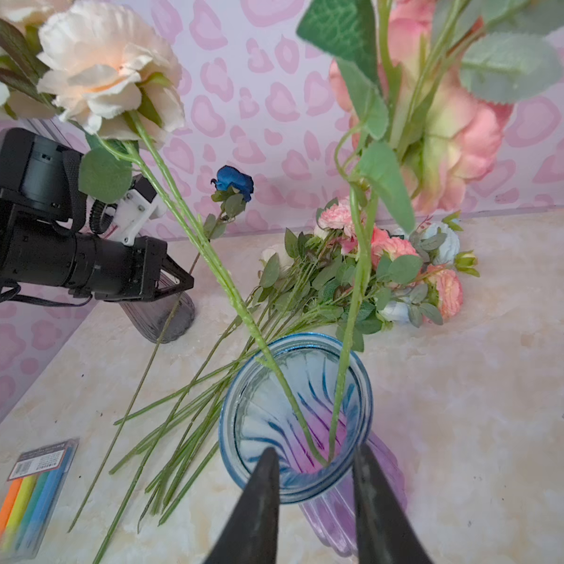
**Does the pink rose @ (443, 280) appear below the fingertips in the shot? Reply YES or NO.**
NO.

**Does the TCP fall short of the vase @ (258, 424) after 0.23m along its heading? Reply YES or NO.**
NO.

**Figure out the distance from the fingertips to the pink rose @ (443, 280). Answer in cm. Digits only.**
36.8

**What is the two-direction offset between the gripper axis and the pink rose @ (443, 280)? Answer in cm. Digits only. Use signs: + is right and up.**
[17.5, -9.6]

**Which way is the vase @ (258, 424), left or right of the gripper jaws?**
left

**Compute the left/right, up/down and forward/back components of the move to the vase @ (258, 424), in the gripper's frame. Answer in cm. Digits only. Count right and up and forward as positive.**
[-3.6, -9.3, 9.4]

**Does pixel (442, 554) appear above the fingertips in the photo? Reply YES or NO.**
NO.

